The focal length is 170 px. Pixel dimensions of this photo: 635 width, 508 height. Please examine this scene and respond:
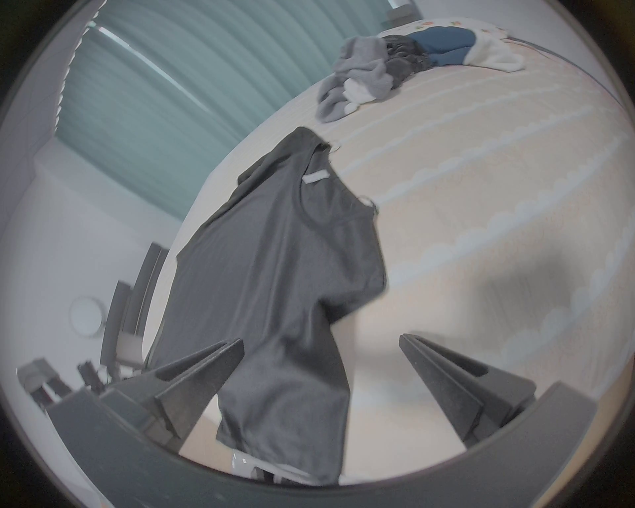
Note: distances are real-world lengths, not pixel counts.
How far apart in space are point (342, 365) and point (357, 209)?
0.139 m

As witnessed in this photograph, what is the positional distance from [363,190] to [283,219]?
0.357ft

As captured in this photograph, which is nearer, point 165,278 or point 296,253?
point 296,253

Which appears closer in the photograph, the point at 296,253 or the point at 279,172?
the point at 296,253

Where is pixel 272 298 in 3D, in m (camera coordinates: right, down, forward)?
(-0.047, 0.046, 0.173)

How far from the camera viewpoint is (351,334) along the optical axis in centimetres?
11.9

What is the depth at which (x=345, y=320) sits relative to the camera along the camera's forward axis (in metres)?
0.127

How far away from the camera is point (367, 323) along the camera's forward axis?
0.117 m

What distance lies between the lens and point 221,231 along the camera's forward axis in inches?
13.82

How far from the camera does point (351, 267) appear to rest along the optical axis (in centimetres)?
14.5

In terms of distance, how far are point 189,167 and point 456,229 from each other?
224.6 centimetres

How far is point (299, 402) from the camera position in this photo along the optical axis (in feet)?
0.347

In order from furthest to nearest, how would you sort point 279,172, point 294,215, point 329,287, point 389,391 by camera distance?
point 279,172, point 294,215, point 329,287, point 389,391

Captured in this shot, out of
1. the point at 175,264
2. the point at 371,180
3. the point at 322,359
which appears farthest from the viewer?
the point at 175,264

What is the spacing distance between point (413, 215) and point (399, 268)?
4.9 centimetres

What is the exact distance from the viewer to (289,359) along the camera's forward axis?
0.125 meters

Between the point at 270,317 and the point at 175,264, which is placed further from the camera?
the point at 175,264

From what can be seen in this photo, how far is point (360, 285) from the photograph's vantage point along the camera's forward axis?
133mm

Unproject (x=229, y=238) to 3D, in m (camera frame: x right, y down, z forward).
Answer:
(-0.170, -0.031, 0.309)

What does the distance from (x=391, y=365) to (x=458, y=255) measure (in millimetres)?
88

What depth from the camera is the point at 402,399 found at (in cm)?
8.0

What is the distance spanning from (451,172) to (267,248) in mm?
221

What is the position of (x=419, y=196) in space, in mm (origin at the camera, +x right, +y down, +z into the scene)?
(91, -51, 135)
